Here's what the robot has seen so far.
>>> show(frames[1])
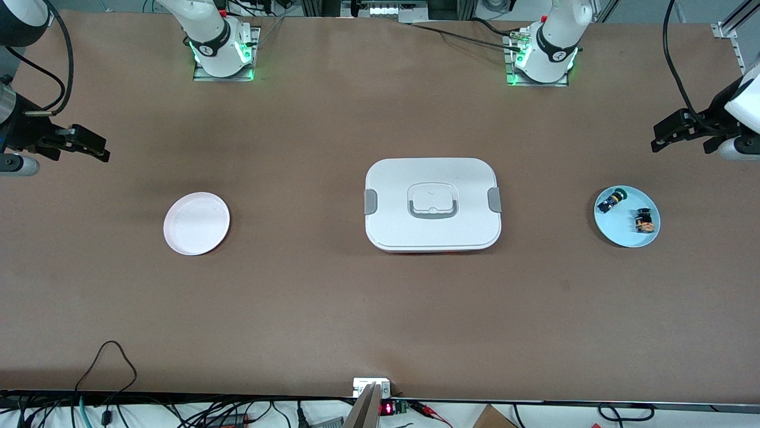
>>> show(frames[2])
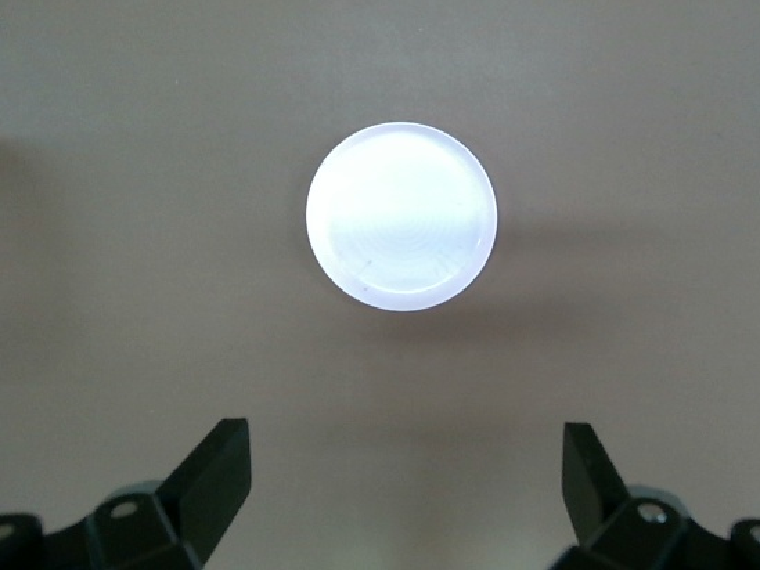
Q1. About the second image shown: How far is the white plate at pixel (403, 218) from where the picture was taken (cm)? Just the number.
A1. 52.4

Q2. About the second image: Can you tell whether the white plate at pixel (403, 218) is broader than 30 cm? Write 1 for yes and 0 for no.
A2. 0

